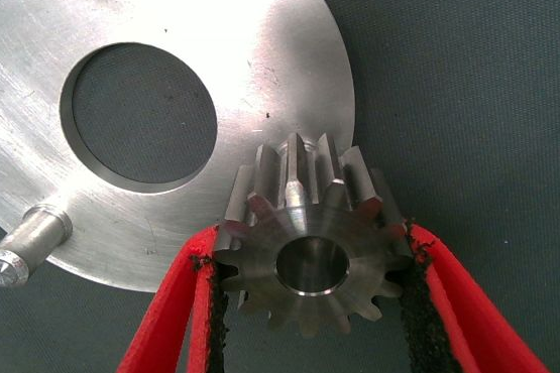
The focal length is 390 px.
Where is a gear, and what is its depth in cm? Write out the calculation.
Pixel: (312, 246)
Endpoints: (227, 210), (408, 263)
Size in pixels = √((408 − 227)² + (263 − 210)²) = 189 px
Real size ≈ 3.9 cm
Distance from the camera = focal length × real size / size in pixels = 390 × 3.9 / 189 = 8.0 cm
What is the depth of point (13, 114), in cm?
12.5
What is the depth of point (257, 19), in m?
0.113
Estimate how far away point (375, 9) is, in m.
0.117
